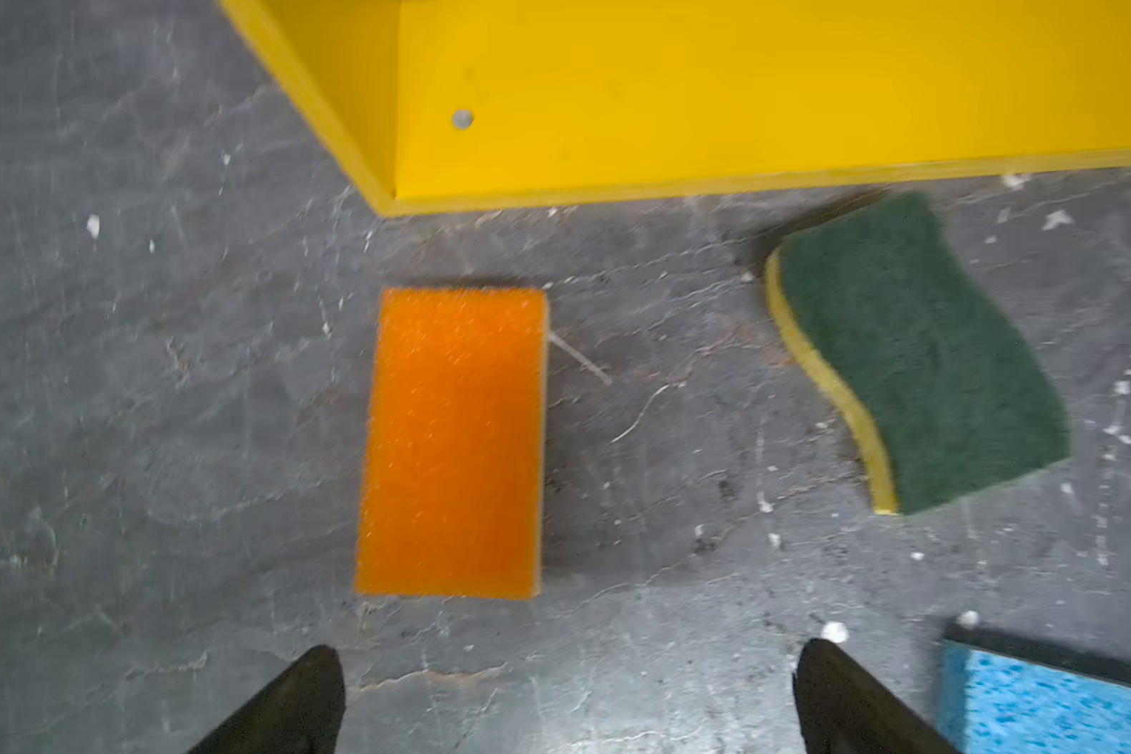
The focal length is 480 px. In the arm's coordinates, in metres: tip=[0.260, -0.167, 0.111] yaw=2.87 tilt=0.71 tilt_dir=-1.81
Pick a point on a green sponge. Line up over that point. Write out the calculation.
Green sponge: pixel (901, 339)
Going straight down, the gripper lands at: (577, 606)
Offset right in the picture: about 0.124 m
Offset up in the picture: about 0.094 m
Picture right, in the arm's axes = (cos(yaw), sin(yaw)) = (cos(2.87), sin(2.87)) = (-0.963, 0.268)
Picture up, in the arm's axes = (-sin(yaw), cos(yaw)) = (-0.268, -0.963)
Move = offset right * picture right + offset up * picture up = 0.124 * (-0.963, 0.268) + 0.094 * (-0.268, -0.963) = (-0.145, -0.057) m
New position = tip + move = (0.260, -0.167) + (-0.145, -0.057) = (0.115, -0.224) m
Distance to move = sqrt((-0.145)^2 + (-0.057)^2) = 0.156 m
Already lined up (within 0.02 m)? 0.156 >= 0.02, so no
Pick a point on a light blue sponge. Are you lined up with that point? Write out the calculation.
Light blue sponge: pixel (1095, 749)
Going straight down, the gripper lands at: (577, 606)
Offset right in the picture: about 0.174 m
Offset up in the picture: about -0.040 m
Picture right, in the arm's axes = (cos(yaw), sin(yaw)) = (cos(2.87), sin(2.87)) = (-0.963, 0.268)
Picture up, in the arm's axes = (-sin(yaw), cos(yaw)) = (-0.268, -0.963)
Move = offset right * picture right + offset up * picture up = 0.174 * (-0.963, 0.268) + (-0.040) * (-0.268, -0.963) = (-0.157, 0.085) m
New position = tip + move = (0.260, -0.167) + (-0.157, 0.085) = (0.103, -0.082) m
Distance to move = sqrt((-0.157)^2 + 0.085^2) = 0.179 m
Lined up (within 0.02 m)? 0.179 >= 0.02, so no
